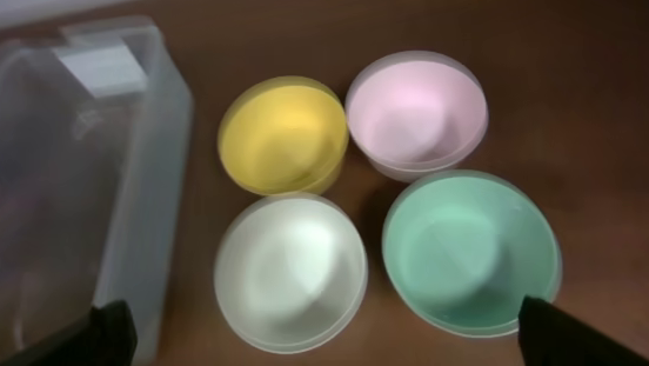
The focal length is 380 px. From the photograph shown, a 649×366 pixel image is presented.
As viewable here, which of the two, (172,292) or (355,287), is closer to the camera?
(355,287)

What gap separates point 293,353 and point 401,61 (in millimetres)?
273

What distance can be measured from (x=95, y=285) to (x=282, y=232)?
19.4 centimetres

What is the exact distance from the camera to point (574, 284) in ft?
0.971

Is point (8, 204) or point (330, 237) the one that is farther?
point (8, 204)

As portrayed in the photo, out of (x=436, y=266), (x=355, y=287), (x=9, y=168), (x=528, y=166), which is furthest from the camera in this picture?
(x=9, y=168)

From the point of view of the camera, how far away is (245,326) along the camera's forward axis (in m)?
0.295

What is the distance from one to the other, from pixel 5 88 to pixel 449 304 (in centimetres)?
47.1

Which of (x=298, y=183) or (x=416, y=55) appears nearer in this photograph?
(x=298, y=183)

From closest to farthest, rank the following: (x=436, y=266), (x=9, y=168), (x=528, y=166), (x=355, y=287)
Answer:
(x=355, y=287), (x=436, y=266), (x=528, y=166), (x=9, y=168)

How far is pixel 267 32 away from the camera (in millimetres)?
477

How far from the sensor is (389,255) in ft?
0.953

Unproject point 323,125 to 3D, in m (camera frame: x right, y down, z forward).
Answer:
(-0.001, -0.058, 0.388)

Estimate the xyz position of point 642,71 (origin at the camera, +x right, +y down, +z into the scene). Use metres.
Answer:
(0.302, -0.106, 0.364)

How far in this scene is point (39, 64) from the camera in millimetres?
403

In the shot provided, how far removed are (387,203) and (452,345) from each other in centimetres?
12.7

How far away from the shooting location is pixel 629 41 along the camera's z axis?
0.380 metres

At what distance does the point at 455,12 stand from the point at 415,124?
160 mm

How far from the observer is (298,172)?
37.9 cm

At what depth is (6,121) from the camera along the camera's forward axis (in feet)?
1.237

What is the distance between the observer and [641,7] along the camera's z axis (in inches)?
15.56

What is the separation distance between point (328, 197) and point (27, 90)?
1.130 ft

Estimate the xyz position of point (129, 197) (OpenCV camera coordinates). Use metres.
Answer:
(-0.149, 0.011, 0.288)
